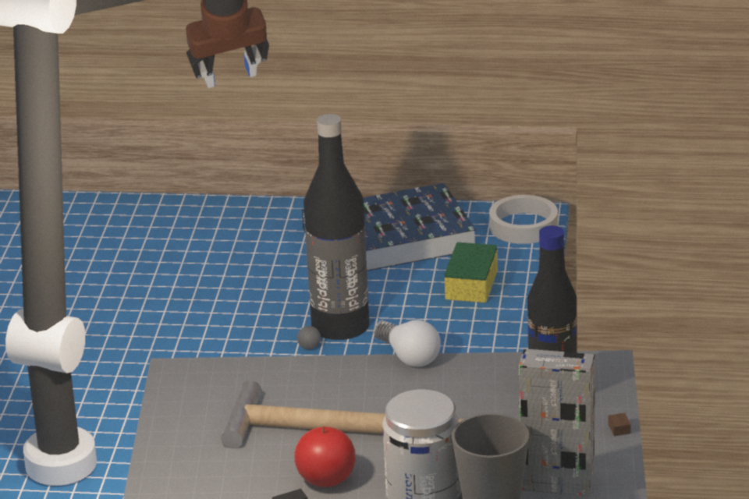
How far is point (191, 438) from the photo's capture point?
3163 mm

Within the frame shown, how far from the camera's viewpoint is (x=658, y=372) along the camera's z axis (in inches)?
180.73

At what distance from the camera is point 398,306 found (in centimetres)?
340.8

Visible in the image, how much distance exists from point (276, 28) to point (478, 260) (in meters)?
2.528

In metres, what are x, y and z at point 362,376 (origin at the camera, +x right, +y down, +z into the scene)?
(-0.015, 0.160, 3.267)

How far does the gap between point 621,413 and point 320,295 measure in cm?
43.0

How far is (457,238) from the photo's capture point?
11.513ft

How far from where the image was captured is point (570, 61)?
5664mm

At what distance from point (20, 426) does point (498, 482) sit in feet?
2.089

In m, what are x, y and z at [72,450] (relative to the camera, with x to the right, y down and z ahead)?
(-0.359, 0.239, 3.091)

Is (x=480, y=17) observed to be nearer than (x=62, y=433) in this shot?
No

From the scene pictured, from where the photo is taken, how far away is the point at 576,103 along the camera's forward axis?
18.026ft

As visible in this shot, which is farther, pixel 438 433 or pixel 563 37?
pixel 563 37

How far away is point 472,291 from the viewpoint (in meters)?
3.401

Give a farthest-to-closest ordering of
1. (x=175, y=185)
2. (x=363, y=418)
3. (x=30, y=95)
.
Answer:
(x=175, y=185), (x=363, y=418), (x=30, y=95)

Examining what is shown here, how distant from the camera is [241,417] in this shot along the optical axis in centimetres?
315.3

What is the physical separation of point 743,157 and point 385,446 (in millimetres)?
2422
